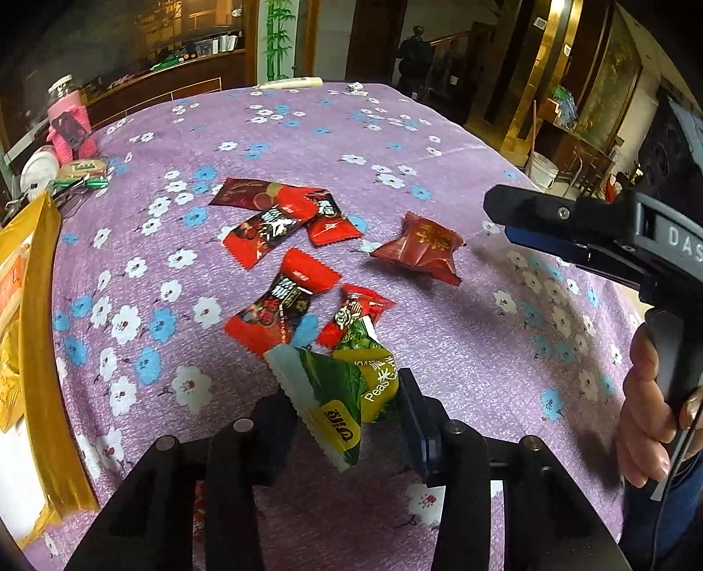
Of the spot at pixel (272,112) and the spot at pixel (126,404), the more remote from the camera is the spot at pixel (272,112).
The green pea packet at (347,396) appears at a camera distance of 8.8 cm.
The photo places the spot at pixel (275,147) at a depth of 26.6 cm.
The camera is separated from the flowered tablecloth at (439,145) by 32.2 cm.
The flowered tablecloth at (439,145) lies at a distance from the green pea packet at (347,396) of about 35.1 cm.
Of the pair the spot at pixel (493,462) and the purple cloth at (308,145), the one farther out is the purple cloth at (308,145).
